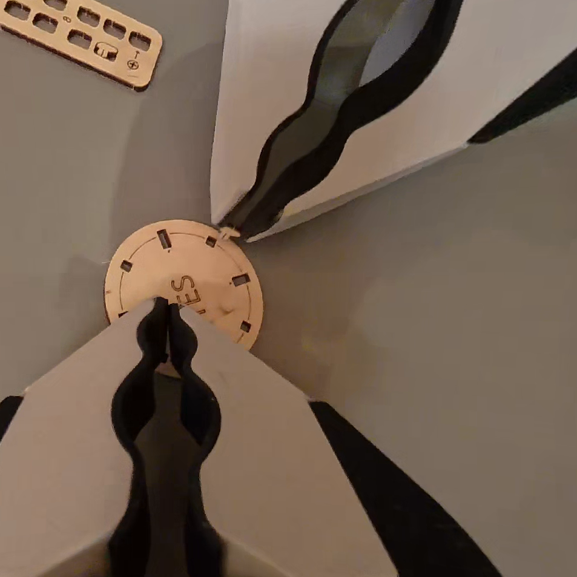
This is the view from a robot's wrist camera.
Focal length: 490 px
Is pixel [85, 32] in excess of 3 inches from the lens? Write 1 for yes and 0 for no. 1
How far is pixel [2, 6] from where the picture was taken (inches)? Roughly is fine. 6
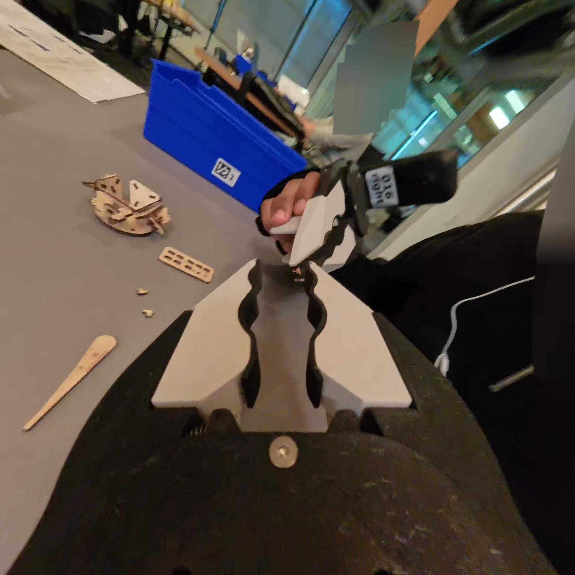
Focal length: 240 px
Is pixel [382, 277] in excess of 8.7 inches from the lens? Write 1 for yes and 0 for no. 1
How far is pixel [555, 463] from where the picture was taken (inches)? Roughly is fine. 7
